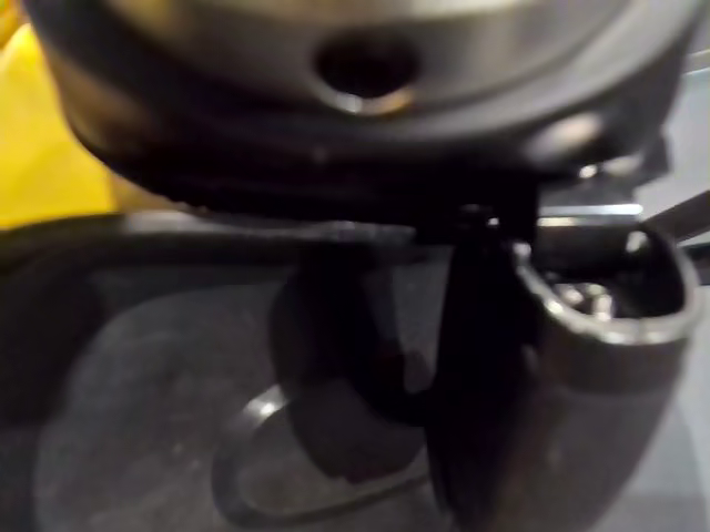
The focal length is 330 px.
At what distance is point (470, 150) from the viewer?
44mm

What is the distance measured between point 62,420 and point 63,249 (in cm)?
3.4

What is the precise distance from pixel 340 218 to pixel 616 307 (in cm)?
4.6

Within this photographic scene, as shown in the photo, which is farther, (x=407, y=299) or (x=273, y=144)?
(x=407, y=299)

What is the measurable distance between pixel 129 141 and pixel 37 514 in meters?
0.070

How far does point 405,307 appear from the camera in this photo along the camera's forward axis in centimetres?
10.4

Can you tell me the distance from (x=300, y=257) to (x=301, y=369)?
3.5 centimetres

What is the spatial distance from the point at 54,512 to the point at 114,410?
0.020 meters

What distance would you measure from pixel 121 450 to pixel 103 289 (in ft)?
0.112

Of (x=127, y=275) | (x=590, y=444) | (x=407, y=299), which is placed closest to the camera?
(x=590, y=444)

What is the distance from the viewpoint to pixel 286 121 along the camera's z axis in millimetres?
42

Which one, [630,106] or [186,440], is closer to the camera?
[630,106]

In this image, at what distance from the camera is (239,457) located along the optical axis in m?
0.091

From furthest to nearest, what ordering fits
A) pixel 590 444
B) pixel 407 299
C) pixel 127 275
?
pixel 407 299 > pixel 127 275 > pixel 590 444

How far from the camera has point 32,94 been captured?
0.077 metres

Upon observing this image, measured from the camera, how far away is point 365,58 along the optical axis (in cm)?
3.7

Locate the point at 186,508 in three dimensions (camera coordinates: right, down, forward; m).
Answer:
(-0.046, 0.057, 0.085)

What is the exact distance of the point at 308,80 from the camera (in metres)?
0.039

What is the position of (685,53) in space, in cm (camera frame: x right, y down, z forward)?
(5.0, -3.7, 5.1)

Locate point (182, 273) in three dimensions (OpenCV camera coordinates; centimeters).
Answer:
(-4.3, -0.3, 7.7)

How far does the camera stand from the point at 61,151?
0.070 m

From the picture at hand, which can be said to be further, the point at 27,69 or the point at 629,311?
the point at 27,69

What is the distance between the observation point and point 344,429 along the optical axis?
104 millimetres
